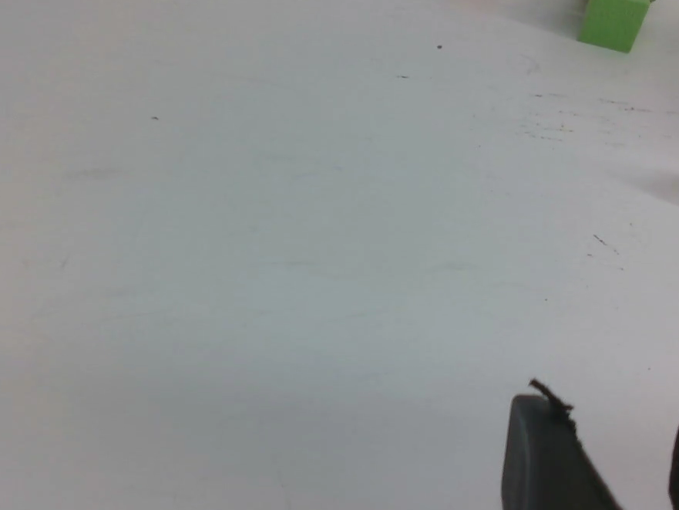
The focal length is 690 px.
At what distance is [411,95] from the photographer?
39.7cm

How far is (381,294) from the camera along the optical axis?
283 millimetres

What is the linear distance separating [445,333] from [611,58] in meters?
0.278

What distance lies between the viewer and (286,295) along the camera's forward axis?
277mm

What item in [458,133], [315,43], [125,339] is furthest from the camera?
[315,43]

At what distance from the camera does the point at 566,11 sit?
1.635 feet

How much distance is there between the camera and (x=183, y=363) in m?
0.248

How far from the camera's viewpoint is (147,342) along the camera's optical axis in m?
0.253

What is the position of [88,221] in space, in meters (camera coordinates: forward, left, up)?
(0.295, 0.106, 0.014)

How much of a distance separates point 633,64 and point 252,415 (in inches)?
14.04

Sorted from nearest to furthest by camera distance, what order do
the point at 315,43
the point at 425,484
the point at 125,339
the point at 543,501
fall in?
the point at 543,501
the point at 425,484
the point at 125,339
the point at 315,43

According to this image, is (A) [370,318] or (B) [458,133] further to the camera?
(B) [458,133]

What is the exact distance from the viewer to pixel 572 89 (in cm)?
42.1

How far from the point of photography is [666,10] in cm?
52.1

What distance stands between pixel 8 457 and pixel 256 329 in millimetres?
92

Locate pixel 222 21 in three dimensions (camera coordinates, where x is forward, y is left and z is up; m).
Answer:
(0.434, 0.072, 0.143)

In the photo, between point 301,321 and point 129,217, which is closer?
point 301,321

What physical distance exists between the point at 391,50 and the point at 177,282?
0.748 ft

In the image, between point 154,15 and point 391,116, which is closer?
point 391,116

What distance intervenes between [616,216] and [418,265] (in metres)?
0.110

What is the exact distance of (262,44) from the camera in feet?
1.374

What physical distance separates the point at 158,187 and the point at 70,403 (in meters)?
0.116

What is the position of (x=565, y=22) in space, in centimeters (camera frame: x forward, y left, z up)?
(48.6, -15.6, 16.1)
